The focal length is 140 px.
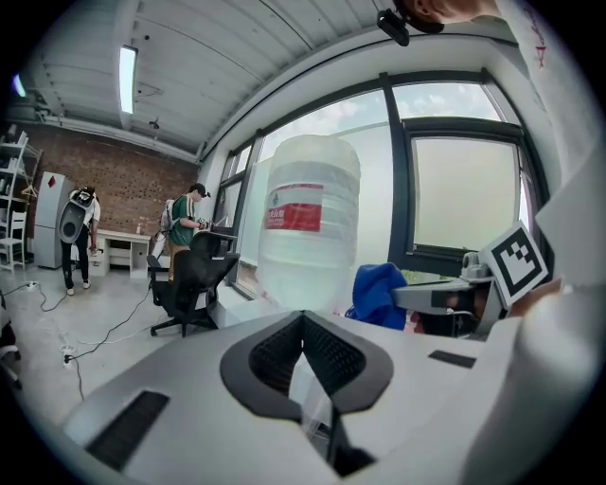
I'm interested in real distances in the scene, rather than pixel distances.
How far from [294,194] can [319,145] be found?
13.4cm

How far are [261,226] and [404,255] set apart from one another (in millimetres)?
676

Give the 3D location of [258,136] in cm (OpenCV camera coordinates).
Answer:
(-63.6, -148.6, 169.9)

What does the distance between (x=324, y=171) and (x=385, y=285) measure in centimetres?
24.2

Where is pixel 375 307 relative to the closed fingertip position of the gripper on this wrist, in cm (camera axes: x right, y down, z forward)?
(8.0, 2.7, 4.6)

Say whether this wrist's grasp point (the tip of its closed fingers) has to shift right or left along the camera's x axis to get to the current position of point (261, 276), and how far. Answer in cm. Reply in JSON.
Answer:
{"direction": "left", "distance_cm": 10.4}

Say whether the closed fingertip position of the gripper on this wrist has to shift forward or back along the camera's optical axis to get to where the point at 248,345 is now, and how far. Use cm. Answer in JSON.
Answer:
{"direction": "back", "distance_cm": 5.0}

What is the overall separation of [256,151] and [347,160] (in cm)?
191.2

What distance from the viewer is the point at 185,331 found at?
0.939 meters

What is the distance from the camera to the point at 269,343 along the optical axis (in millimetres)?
69

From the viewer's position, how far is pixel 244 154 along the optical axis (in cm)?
209.8

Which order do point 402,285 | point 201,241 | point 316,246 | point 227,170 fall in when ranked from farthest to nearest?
point 227,170 → point 201,241 → point 316,246 → point 402,285

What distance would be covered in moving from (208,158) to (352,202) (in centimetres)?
329.6

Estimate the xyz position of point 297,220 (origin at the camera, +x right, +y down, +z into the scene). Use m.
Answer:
(-0.011, -0.044, 0.281)

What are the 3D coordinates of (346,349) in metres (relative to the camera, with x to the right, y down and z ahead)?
(0.023, 0.056, 0.063)

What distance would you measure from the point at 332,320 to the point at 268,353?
46 millimetres

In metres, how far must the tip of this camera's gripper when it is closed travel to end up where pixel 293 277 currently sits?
0.177

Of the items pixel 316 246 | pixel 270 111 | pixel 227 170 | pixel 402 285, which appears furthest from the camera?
pixel 227 170

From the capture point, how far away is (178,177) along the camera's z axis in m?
2.391

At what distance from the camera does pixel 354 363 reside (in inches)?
2.25

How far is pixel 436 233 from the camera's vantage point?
0.603 meters

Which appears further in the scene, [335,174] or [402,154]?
[402,154]

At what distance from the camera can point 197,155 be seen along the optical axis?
2.440 m

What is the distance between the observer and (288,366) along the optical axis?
8.2 centimetres

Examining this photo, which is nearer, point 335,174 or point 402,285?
point 402,285

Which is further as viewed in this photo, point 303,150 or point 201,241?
point 201,241

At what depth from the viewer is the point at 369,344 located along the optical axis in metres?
0.061
